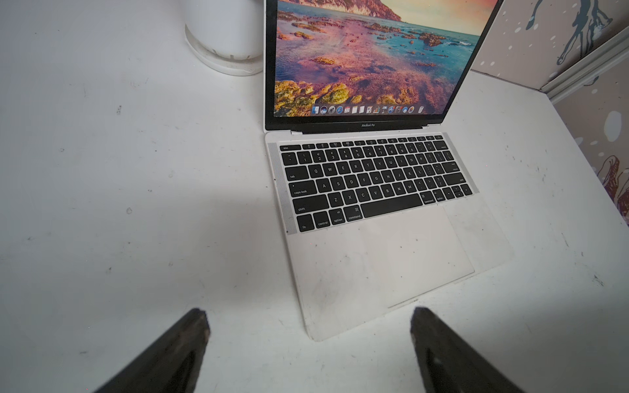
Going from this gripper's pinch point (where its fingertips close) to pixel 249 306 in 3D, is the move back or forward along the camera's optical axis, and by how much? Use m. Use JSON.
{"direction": "forward", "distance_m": 0.100}

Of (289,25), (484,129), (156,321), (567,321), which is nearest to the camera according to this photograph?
(156,321)

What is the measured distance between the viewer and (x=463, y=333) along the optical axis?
244mm

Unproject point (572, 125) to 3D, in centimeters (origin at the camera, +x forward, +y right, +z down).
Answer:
(57.4, 68.1, -16.4)

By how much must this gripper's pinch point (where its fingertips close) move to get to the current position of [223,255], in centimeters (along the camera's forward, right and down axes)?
(11.1, -8.2, 0.5)

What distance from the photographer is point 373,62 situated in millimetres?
254

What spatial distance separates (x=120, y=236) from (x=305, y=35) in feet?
0.784

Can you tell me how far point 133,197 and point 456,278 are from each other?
358 mm

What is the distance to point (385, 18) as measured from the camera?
0.230 m

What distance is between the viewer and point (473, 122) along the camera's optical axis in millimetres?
418

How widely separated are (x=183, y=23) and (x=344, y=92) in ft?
0.813

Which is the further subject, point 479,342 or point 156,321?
point 479,342

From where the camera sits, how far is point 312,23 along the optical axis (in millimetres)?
209

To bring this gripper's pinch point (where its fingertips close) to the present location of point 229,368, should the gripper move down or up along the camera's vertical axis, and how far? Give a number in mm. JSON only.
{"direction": "down", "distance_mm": 80}

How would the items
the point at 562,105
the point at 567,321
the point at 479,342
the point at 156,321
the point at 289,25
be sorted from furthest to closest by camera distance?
the point at 562,105 > the point at 567,321 > the point at 479,342 > the point at 289,25 > the point at 156,321

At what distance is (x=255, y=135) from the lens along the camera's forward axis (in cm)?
26.8

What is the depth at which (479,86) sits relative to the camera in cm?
48.3

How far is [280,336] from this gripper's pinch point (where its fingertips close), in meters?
0.122

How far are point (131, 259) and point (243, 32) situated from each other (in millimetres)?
238

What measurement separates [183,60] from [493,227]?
0.478m

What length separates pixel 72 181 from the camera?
7.67 inches

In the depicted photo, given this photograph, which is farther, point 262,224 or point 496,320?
point 496,320

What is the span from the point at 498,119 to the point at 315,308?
51.1cm

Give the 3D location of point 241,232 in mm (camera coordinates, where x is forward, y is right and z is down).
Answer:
(219, -69, 37)

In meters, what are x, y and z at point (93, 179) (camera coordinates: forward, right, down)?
(0.200, -0.197, -0.010)

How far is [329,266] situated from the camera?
0.228m

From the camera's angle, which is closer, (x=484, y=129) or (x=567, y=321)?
(x=567, y=321)
